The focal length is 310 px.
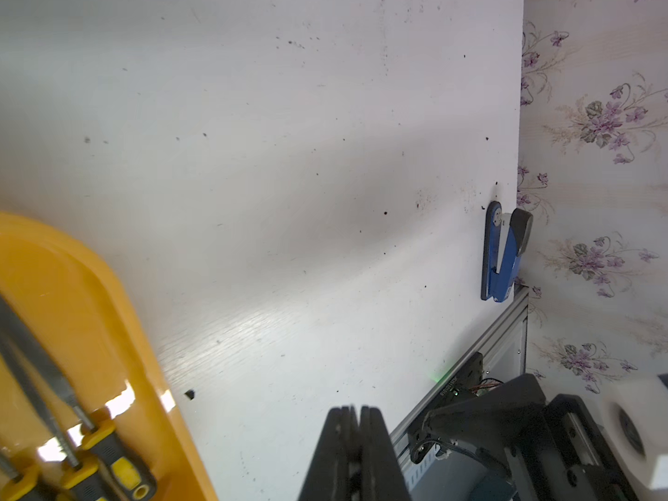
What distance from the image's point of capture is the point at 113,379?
21.1cm

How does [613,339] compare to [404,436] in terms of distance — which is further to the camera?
[613,339]

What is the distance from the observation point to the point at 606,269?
53.8 centimetres

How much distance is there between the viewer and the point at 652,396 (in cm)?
12.8

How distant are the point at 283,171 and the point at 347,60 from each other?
112 millimetres

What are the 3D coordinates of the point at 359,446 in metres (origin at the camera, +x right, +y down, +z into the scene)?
(0.007, 0.046, 0.078)

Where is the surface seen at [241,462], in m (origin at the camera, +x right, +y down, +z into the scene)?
(-0.080, 0.176, 0.286)

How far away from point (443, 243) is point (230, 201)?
294mm

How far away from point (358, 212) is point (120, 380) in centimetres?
22.2

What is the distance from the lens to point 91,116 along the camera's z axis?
18.3cm

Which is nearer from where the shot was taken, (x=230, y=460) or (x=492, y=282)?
(x=230, y=460)

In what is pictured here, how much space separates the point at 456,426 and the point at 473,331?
0.352 meters

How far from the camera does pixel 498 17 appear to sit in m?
0.403

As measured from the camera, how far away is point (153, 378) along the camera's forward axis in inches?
6.42

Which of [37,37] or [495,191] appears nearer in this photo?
[37,37]

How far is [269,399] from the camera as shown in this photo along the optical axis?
11.49 inches

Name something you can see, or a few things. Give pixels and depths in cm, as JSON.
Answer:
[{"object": "blue stapler", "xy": [500, 256], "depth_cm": 48.9}]

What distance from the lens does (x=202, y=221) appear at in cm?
22.7
